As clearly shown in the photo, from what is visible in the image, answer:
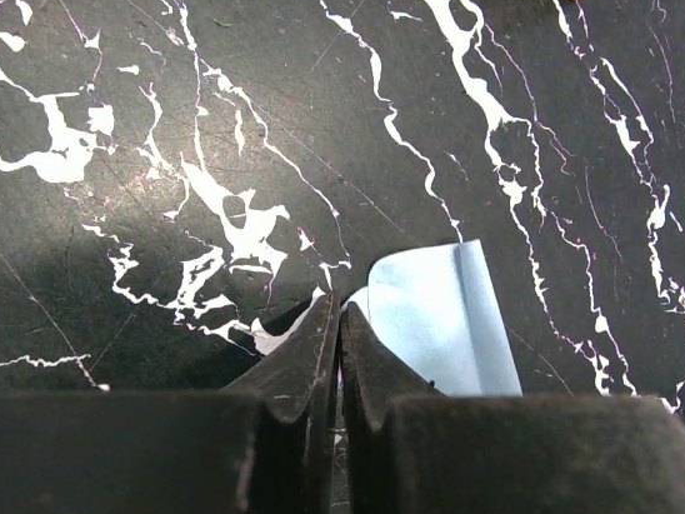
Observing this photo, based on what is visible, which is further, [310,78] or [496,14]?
[496,14]

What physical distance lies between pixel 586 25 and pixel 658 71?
45mm

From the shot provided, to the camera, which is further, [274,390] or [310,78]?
[310,78]

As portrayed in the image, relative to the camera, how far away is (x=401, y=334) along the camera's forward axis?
16.0 centimetres

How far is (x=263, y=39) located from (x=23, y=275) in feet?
0.30

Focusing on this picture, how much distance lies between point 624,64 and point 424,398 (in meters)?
0.22

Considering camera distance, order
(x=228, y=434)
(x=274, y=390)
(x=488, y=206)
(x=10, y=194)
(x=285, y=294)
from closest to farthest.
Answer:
(x=228, y=434) → (x=274, y=390) → (x=10, y=194) → (x=285, y=294) → (x=488, y=206)

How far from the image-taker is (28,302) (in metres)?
0.12

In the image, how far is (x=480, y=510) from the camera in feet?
0.10

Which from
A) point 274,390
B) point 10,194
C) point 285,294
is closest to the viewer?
point 274,390

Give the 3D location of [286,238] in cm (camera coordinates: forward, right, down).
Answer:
(14.7, -1.7, -0.6)

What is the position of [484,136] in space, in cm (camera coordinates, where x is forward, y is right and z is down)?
(17.4, 5.1, -4.3)

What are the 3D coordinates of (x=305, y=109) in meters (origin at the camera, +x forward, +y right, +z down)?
(0.148, -0.011, -0.045)

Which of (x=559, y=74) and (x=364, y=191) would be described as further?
(x=559, y=74)

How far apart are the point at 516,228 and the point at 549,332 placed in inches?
1.68

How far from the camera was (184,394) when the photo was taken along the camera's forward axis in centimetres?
3.4

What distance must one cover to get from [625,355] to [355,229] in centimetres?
13.5

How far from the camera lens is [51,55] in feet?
0.40

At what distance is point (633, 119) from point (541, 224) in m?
0.07

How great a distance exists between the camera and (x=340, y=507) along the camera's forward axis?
0.15 m

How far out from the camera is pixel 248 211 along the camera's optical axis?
0.14 metres

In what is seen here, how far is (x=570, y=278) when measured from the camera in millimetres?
192

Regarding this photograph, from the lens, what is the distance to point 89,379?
12.7 cm
